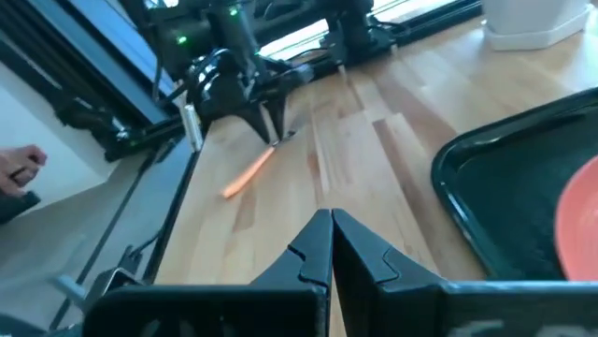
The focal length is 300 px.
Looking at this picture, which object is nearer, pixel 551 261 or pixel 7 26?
pixel 551 261

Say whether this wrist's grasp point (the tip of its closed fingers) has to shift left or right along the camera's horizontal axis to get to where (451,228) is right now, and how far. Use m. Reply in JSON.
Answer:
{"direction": "right", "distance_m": 0.127}

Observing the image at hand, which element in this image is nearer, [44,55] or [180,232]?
[180,232]

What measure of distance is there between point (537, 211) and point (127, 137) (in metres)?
0.81

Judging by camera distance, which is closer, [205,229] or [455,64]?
[205,229]

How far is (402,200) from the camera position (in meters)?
0.33

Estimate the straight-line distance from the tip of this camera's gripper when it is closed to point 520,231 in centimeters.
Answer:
22.8

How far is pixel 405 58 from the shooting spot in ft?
1.87

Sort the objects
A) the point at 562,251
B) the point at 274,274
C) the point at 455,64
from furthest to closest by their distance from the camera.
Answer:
1. the point at 455,64
2. the point at 562,251
3. the point at 274,274

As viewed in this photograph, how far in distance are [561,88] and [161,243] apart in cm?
55.8

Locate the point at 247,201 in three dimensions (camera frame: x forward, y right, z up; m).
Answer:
(0.428, -0.082, -0.046)

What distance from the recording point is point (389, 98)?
19.21 inches

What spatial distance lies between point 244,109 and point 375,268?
437 millimetres

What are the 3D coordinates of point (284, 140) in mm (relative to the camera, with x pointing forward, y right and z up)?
(514, -35, 48)

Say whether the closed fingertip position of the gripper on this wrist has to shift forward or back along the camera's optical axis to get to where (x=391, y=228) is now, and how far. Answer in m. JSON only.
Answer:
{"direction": "forward", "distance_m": 0.197}

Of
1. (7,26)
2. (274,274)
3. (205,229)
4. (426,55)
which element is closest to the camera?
(274,274)

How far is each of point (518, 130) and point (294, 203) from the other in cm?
26.5

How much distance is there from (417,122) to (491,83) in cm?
11.8

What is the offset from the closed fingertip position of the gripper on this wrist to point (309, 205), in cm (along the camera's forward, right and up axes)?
(26.6, -0.5, -2.7)

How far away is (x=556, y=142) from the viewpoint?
1.003 ft

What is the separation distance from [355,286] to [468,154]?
30.9 centimetres

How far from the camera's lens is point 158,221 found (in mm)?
479

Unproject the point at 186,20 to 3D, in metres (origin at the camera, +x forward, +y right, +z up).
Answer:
(0.399, -0.158, 0.197)

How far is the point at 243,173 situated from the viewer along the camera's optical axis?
478 mm

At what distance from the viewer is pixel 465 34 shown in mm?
553

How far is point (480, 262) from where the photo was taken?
0.23 meters

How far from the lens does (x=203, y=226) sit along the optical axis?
42.3cm
